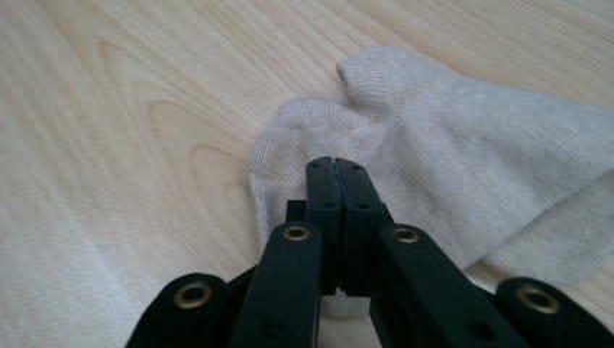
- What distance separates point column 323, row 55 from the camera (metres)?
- It's roughly 0.146 metres from the lens.
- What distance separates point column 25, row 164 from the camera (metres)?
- It's roughly 0.115 metres from the lens.
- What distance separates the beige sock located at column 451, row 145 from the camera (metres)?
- It's roughly 0.101 metres from the lens.
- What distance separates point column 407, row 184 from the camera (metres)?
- It's roughly 0.100 metres from the lens.
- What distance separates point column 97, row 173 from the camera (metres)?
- It's roughly 0.115 metres from the lens.
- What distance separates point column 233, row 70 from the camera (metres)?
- It's roughly 0.140 metres from the lens.
